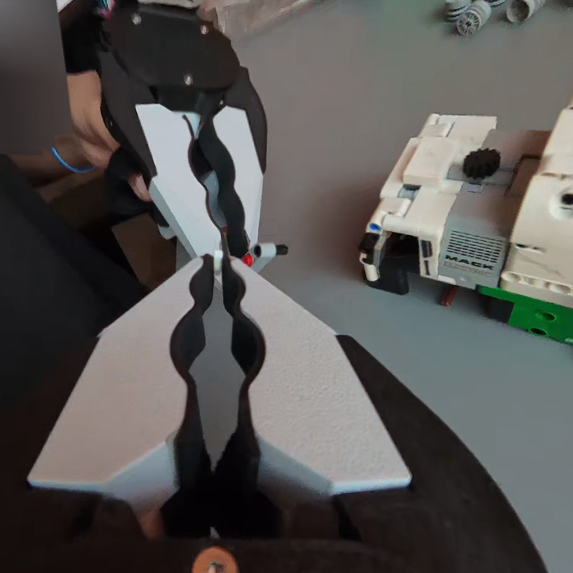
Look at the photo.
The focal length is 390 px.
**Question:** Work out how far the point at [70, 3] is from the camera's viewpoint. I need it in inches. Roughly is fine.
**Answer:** about 20 inches

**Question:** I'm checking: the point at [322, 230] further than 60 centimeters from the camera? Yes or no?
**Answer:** no

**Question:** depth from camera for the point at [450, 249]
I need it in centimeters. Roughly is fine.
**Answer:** about 19 centimeters

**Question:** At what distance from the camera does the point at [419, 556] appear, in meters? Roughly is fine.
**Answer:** about 0.06 meters

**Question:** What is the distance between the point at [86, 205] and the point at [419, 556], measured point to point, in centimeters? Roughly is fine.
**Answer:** about 45 centimeters

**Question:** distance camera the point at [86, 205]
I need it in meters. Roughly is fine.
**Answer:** about 0.41 meters

